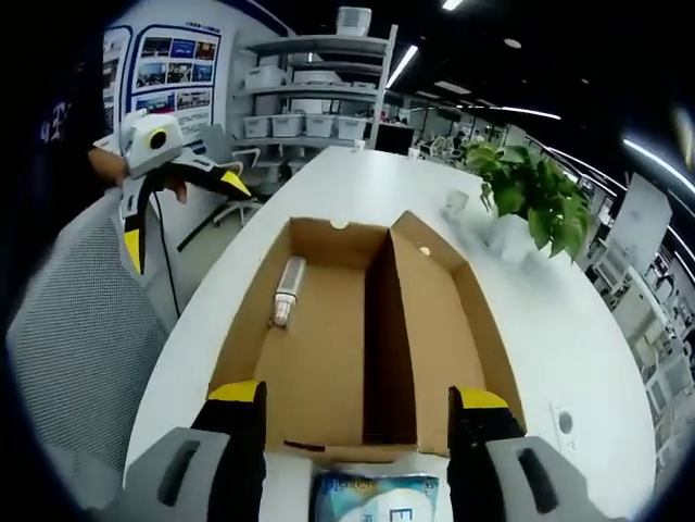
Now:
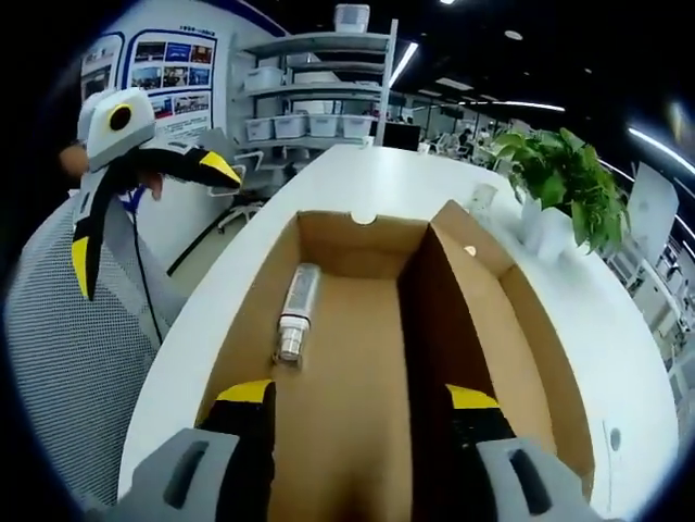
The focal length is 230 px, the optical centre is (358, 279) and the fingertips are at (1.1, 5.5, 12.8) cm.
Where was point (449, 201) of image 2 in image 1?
[405, 212]
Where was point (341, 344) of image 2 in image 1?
[318, 315]
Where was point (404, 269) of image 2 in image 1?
[371, 262]
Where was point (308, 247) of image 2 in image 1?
[298, 244]
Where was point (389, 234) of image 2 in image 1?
[359, 236]
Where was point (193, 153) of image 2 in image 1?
[215, 171]
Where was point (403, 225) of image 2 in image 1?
[369, 230]
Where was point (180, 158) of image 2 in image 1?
[205, 174]
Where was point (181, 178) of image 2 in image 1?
[203, 187]
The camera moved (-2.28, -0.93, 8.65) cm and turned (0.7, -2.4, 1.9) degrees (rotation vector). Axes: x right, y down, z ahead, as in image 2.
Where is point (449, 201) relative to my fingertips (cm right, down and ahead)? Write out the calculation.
Match in image 1: (405, 212)
Lens distortion: too large to triangulate
Estimated depth ≈ 24.0 cm
Right of the camera ≈ 10.4 cm
Down from the camera ≈ -9.0 cm
Offset = (right, down, depth) - fingertips = (10.4, -9.0, 24.0) - (1.1, 5.5, 12.8) = (9.3, -14.5, 11.2) cm
Between the fingers? no
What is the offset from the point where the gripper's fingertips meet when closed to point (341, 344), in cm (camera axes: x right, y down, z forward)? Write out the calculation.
Match in image 1: (318, 315)
Lens distortion: small
Corrected for the turn = (318, 315) rotated by (-0.7, 2.4, -1.9) degrees = (329, 319)
Disparity in y = 319 - 344 = -25 px
Pixels from centre = 319 - 279 = 40 px
Depth = (focal length × move down - pixels from centre × move ahead) / disparity = (230 × (-0.93) - 40 × 8.65) / (-25) = (-213.9 - 346) / (-25) = -559.9 / (-25) = 22.4 cm
Right of the camera ≈ -1.7 cm
Down from the camera ≈ 6.5 cm
Offset = (right, down, depth) - fingertips = (-1.7, 6.5, 22.4) - (1.1, 5.5, 12.8) = (-2.8, 1.0, 9.6) cm
Between the fingers? no
